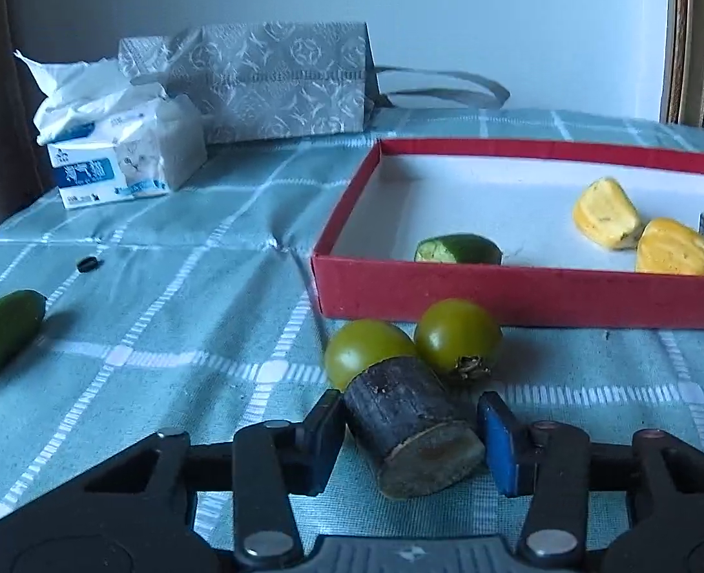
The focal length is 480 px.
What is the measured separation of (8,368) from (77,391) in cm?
6.3

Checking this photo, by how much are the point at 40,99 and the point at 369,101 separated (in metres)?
0.79

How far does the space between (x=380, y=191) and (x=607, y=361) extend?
0.21 m

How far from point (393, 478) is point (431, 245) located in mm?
121

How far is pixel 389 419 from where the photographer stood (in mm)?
127

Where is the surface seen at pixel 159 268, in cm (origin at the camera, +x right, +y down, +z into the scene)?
(-12.1, -1.1, 28.8)

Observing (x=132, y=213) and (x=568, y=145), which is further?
(x=132, y=213)

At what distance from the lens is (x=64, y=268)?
0.994 ft

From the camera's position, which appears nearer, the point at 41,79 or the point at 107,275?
the point at 107,275

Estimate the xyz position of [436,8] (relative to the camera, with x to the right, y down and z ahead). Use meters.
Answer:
(0.117, -0.424, 0.645)

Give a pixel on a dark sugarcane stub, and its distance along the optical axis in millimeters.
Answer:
[416, 424], 122 millimeters

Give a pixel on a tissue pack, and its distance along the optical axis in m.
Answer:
[119,145], 0.368 m

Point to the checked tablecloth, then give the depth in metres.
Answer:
(171,307), 0.252 metres

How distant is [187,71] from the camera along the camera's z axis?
0.45 metres

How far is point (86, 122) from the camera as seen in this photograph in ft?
1.24

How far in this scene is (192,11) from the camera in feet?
2.33

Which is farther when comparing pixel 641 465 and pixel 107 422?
pixel 107 422

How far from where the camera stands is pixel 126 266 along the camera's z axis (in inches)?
11.66

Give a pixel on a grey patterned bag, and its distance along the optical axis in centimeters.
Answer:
(274, 81), 46.6 centimeters

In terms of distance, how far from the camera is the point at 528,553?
0.06 meters

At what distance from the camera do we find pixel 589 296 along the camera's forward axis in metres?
0.19
